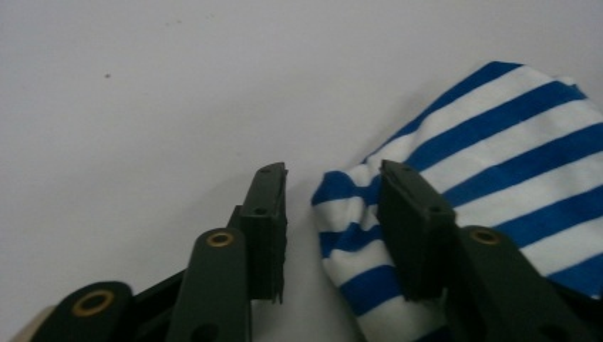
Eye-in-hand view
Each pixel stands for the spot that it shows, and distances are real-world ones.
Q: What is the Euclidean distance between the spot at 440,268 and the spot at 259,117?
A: 4 in
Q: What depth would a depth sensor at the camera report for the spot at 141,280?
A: 4 in
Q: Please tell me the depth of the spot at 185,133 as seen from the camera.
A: 5 in
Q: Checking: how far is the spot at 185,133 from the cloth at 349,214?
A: 3 in
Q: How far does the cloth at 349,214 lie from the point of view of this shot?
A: 4 in
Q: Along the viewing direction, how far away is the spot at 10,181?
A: 4 in
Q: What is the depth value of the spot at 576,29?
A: 8 in
